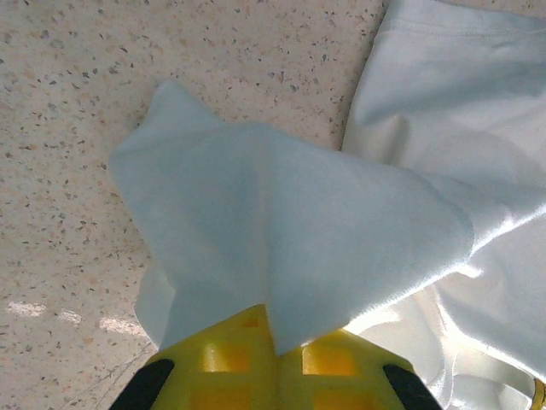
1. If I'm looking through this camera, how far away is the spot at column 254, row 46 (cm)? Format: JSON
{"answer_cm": 18}
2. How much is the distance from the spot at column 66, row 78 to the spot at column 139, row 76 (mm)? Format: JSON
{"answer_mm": 33}
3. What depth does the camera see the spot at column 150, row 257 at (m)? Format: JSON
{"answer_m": 0.18}
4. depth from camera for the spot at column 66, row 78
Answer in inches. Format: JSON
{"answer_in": 6}
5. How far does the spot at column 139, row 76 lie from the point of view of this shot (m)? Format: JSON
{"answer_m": 0.16}
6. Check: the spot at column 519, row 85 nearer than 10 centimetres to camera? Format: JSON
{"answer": false}
